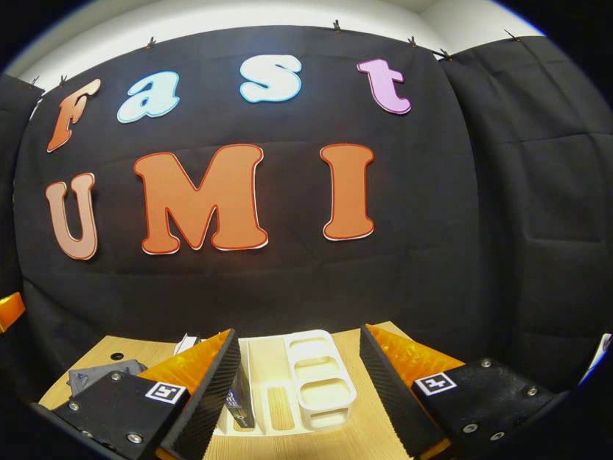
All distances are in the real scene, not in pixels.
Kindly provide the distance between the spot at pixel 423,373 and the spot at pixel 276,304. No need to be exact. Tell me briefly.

Looks like 64cm.

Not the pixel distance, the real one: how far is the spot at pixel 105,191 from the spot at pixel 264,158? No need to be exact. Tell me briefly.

51cm or so.

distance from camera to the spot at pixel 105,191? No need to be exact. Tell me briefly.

Around 51cm.

